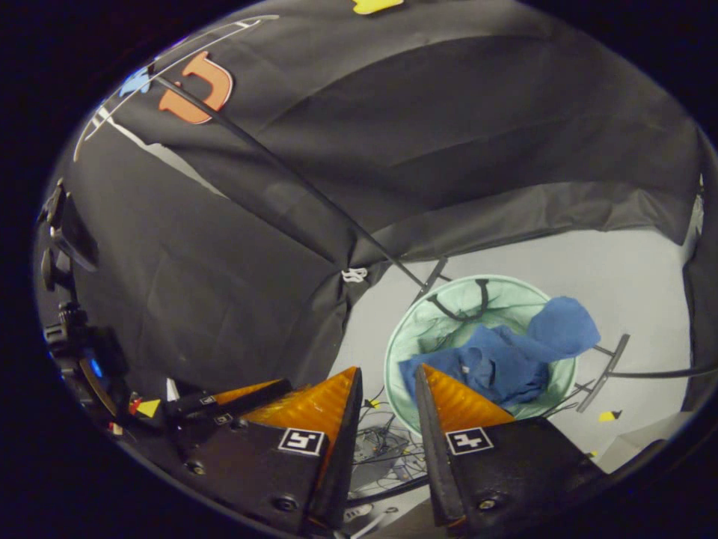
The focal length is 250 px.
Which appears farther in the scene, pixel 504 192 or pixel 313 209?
pixel 313 209

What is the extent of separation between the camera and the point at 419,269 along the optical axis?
112.3 cm

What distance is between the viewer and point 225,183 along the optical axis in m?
0.78

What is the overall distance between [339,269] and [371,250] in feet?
0.78

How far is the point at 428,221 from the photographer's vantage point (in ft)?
2.79

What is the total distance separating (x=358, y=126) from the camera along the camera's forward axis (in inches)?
20.92

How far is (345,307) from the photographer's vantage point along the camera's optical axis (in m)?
1.21

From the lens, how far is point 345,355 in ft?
4.00

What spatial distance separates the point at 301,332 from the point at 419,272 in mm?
657

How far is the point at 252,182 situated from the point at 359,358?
1.04m

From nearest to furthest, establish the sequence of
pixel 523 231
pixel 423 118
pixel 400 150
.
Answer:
1. pixel 423 118
2. pixel 400 150
3. pixel 523 231

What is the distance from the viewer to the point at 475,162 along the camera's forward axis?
1.863 ft

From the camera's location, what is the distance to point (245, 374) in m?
0.94

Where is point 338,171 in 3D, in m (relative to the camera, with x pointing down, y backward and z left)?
(-0.349, -0.694, 0.072)

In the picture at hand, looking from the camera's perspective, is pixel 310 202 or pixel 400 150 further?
pixel 310 202

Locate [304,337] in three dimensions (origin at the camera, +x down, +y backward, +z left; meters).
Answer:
(0.374, -1.119, 0.274)

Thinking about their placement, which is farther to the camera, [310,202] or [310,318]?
[310,318]

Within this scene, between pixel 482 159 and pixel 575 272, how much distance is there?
572 millimetres

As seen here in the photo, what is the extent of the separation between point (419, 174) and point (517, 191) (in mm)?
345

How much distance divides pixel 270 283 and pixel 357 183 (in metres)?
0.58

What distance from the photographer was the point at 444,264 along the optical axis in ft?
3.41

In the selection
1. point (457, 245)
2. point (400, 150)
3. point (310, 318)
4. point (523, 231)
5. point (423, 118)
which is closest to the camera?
point (423, 118)

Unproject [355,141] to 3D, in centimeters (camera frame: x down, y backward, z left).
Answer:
(-40.6, -58.2, 2.1)
